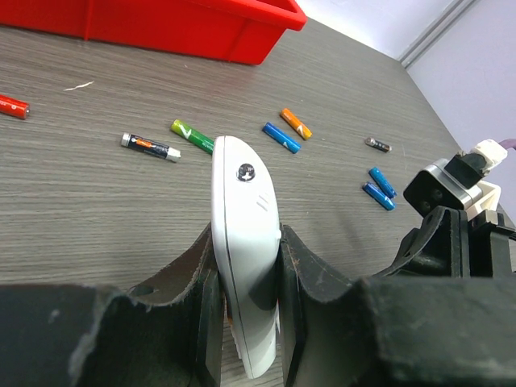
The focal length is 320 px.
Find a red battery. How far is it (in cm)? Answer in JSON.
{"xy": [14, 108], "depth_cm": 19.4}
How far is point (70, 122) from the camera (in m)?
0.22
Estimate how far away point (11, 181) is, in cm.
17.8
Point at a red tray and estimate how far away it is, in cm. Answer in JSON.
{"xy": [226, 30], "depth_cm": 31.0}
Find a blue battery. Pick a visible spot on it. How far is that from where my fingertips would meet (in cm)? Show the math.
Where the fingertips would meet: at (251, 234), depth ≈ 14.9 cm
Blue battery: at (269, 128), depth ≈ 32.0 cm
Ahead = object depth - fingertip depth = 32.0 - 14.9 = 17.1 cm
Right of the fingertips ≈ 1.4 cm
Down from the fingertips ≈ -8.6 cm
Distance = √(ahead² + right² + down²) = √(17.1² + 1.4² + (-8.6)²) = 19.2 cm
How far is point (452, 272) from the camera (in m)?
0.17
